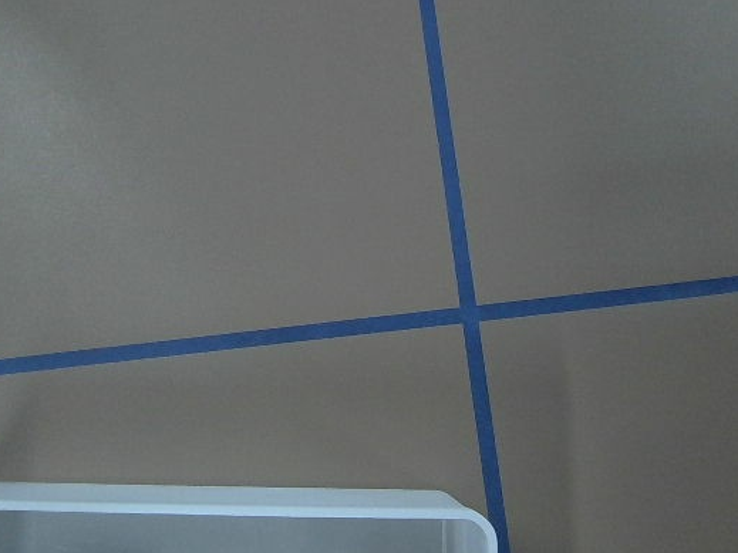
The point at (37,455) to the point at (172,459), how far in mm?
87 mm
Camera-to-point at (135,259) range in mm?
422 mm
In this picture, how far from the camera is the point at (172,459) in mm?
403 mm
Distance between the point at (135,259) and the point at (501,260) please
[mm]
232 mm
